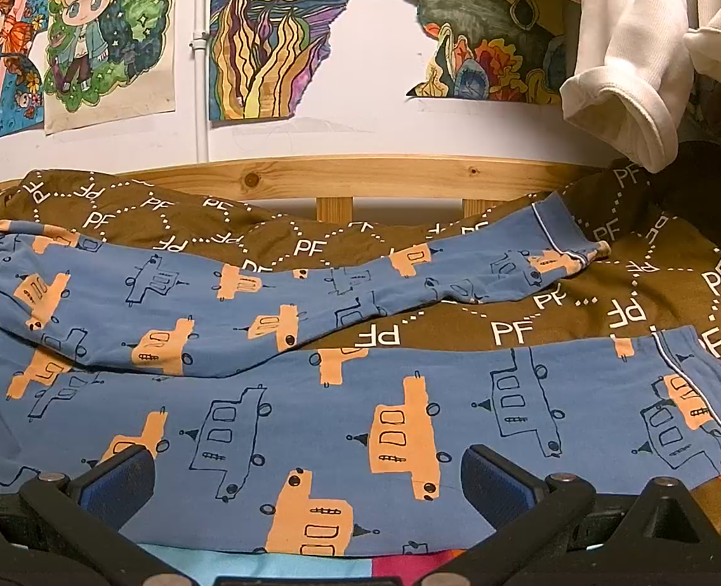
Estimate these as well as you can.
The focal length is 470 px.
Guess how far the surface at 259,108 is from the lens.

Roughly 64.0 cm from the viewpoint.

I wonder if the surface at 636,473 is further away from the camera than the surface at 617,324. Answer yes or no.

no

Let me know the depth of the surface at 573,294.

The depth is 37.9 cm.

